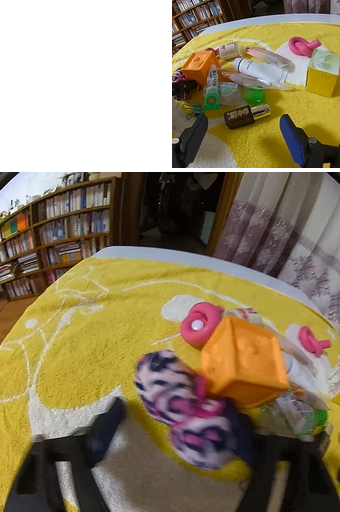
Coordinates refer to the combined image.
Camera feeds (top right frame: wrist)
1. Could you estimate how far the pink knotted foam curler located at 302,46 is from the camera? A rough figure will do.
224 millimetres
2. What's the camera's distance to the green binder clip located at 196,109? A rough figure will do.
177 millimetres
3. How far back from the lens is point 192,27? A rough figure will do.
1458 millimetres
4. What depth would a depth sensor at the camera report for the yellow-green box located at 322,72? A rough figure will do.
136 millimetres
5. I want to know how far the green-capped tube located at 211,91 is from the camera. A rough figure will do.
169 millimetres
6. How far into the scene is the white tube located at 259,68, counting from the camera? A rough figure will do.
209 millimetres
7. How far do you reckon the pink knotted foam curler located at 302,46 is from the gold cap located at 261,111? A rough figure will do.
158 millimetres
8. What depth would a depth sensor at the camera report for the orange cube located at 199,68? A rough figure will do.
190 millimetres
